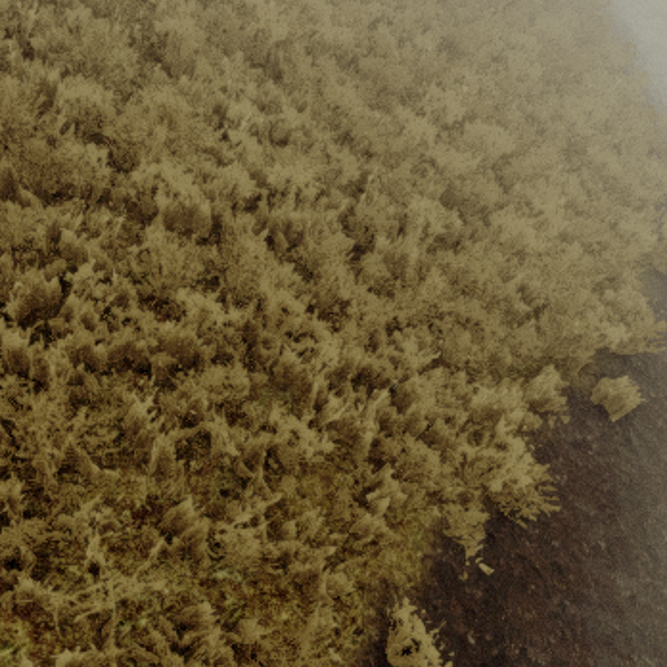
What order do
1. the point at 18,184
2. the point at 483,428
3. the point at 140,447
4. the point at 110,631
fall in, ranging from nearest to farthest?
the point at 110,631
the point at 140,447
the point at 18,184
the point at 483,428

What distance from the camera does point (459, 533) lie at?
16.0ft

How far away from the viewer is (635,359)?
26.0ft

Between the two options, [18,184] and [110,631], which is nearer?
[110,631]

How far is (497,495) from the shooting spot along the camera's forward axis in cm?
537

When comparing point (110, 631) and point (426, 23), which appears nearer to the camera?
point (110, 631)

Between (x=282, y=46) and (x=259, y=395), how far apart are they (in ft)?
18.6

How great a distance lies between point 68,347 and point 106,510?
1.26 meters

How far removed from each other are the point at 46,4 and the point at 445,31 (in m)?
7.33

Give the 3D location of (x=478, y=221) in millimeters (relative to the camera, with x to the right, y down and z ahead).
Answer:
(1833, -1414, 7971)

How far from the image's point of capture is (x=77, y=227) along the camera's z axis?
5.28m

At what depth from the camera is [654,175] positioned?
11.0m

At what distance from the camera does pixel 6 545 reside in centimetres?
329

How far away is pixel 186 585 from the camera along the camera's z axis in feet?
12.7

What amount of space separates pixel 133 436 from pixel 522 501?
10.5 feet

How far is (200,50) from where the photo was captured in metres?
7.12

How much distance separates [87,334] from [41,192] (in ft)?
5.85

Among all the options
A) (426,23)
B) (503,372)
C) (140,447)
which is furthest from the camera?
(426,23)

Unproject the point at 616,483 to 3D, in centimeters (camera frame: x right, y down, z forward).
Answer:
(289, 156, 630)

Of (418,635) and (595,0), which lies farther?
(595,0)

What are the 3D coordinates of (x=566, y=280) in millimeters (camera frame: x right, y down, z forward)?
(2722, -603, 7318)

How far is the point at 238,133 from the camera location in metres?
6.65

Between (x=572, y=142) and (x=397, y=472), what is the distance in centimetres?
818
